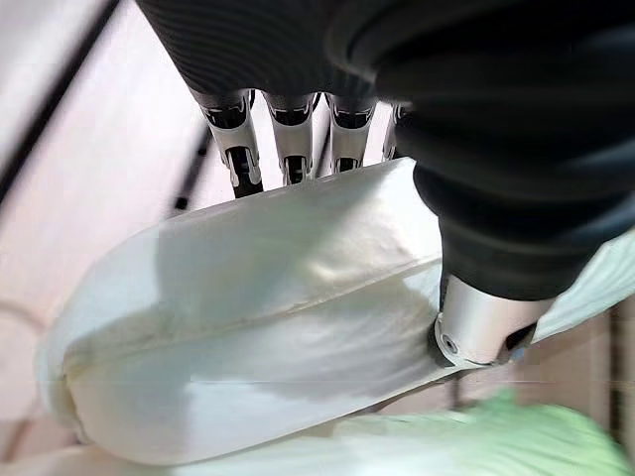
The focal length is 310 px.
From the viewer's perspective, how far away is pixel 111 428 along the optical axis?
9.7 centimetres

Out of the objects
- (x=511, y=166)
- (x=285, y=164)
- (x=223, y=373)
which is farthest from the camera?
(x=285, y=164)

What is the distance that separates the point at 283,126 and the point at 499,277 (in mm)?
98

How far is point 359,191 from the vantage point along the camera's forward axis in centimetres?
11.6

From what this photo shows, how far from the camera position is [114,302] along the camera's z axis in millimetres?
104

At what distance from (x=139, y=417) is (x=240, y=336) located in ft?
0.126

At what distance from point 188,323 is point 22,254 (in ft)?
0.295

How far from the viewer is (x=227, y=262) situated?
11.0 cm

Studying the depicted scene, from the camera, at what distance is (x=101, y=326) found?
0.100m

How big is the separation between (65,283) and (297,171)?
111mm

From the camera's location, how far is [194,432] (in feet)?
0.330

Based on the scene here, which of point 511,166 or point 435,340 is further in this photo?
point 435,340

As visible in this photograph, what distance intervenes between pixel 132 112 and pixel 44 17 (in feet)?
0.197

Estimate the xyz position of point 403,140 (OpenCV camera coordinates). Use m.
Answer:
(0.016, -0.023, 0.061)

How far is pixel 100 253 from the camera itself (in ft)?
0.472

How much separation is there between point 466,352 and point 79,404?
12.0cm

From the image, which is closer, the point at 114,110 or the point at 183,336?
the point at 183,336

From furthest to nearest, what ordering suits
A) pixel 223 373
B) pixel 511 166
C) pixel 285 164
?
pixel 285 164
pixel 223 373
pixel 511 166

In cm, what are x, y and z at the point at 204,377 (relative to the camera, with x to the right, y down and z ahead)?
(-3.8, 3.8, 9.9)

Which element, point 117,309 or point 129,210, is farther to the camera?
point 129,210

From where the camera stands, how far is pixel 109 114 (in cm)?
15.5

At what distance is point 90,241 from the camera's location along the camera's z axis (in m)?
0.143

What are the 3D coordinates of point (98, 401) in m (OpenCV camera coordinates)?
(-0.069, 0.044, 0.096)
